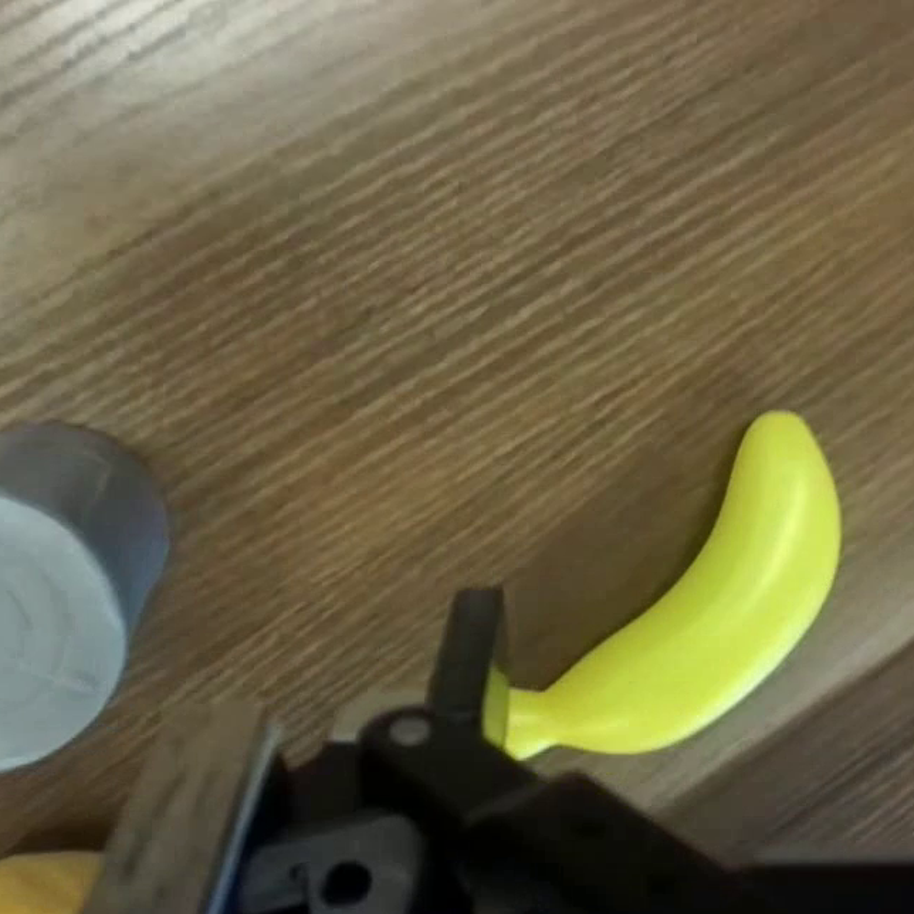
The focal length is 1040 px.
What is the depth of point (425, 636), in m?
0.24
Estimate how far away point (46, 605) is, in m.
0.15
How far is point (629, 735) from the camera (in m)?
0.23
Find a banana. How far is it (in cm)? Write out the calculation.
Location: (679, 664)
Opposite edges: (579, 748), (829, 473)
Span in the image = √((829 − 579)² + (748 − 473)²) = 372 px
Real span ≈ 8.5 cm
Depth = focal length × real span ÷ span in the image = 1040 × 8.5 ÷ 372 = 23.8 cm
